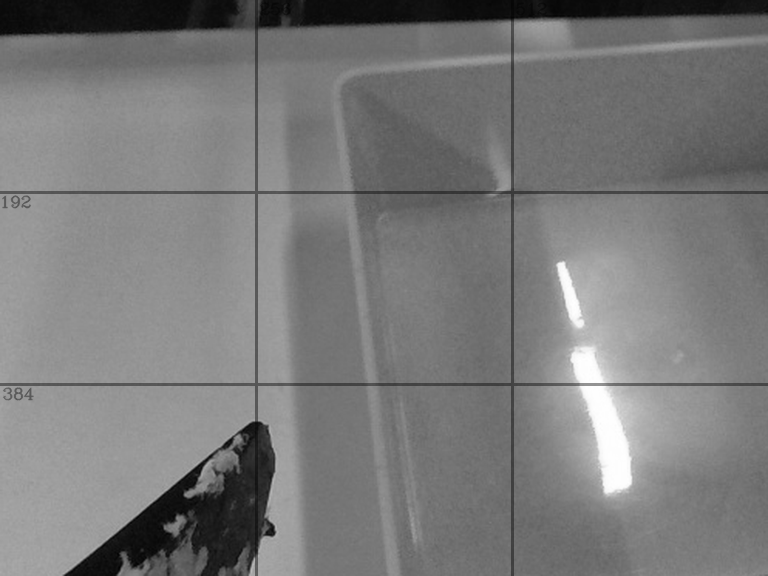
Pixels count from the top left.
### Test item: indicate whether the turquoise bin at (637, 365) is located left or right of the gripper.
Right

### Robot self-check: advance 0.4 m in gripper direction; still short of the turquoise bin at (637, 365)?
Nope

